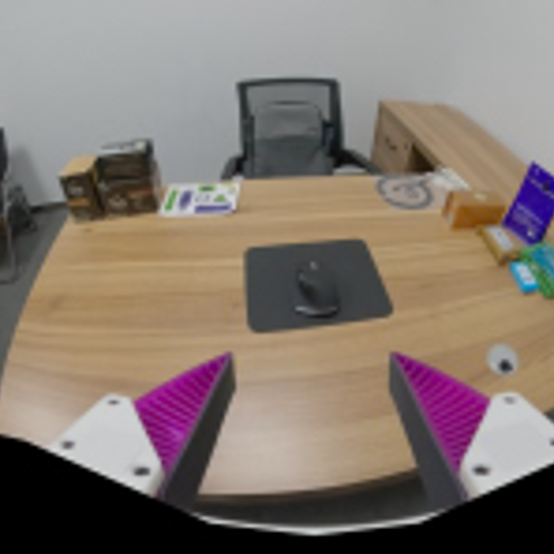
In camera coordinates, the point at (196, 5) has a depth of 4.1 ft.
Of the pair the point at (181, 406) and the point at (237, 495), the one farther out is the point at (237, 495).
From the viewpoint of this photo, the point at (379, 357) is 1.6 ft away.
In camera coordinates, the point at (72, 65) has a depth of 4.4 ft.
distance from the point at (72, 65) to the point at (361, 125) is roughly 6.2 ft
The depth of the point at (361, 125) is 6.0 ft.
